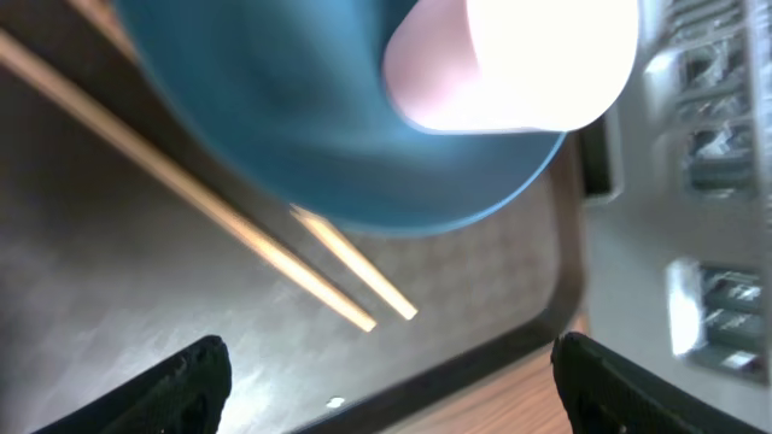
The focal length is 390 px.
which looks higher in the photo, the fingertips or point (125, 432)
The fingertips

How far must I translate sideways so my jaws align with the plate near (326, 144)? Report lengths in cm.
Left by 3 cm

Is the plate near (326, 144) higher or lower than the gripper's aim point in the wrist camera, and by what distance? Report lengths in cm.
Up by 2 cm

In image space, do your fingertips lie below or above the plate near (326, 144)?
Below

